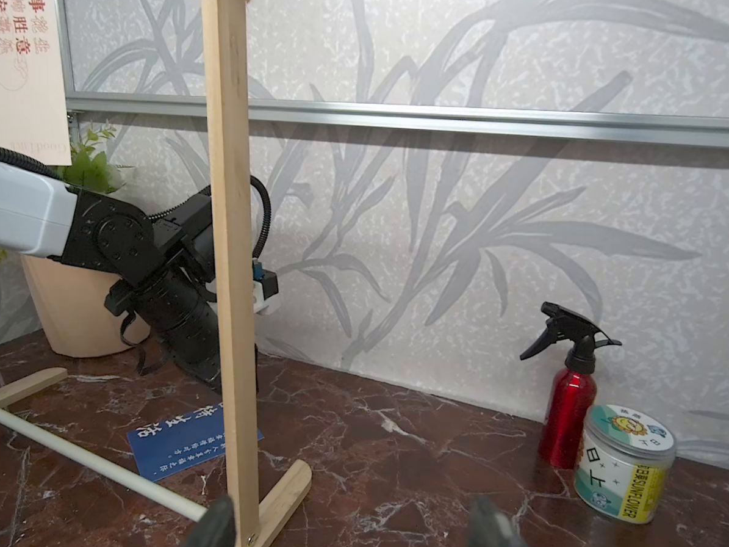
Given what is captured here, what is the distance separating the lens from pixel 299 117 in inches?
24.58

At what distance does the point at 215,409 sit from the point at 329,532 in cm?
24.2

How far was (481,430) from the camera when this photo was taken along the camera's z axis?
574 millimetres

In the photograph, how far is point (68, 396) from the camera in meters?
0.56

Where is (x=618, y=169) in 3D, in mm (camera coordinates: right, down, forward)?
(329, -125, 547)

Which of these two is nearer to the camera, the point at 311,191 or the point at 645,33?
the point at 645,33

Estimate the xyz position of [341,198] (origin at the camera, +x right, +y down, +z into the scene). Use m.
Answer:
(-0.040, -0.114, 0.672)

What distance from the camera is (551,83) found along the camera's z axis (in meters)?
0.55

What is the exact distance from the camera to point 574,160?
0.56 meters

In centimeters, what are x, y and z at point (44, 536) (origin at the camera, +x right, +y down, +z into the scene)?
(-29.7, 22.7, 36.6)

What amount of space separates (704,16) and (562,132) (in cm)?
18.4

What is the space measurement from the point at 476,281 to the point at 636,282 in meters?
0.21

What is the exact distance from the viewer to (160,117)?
2.403 ft

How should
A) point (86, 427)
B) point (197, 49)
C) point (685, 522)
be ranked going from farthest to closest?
1. point (197, 49)
2. point (86, 427)
3. point (685, 522)

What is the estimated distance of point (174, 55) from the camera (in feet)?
2.29

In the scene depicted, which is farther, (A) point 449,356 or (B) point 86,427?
(A) point 449,356

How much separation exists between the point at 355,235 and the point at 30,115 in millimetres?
439

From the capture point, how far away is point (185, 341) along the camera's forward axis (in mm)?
411

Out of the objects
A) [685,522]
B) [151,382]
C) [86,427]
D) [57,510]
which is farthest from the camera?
[151,382]

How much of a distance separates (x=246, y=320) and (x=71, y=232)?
14.9 centimetres

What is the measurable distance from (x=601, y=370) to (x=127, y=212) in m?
0.63

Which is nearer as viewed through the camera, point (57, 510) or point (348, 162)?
point (57, 510)

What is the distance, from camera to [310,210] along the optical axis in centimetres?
69.1
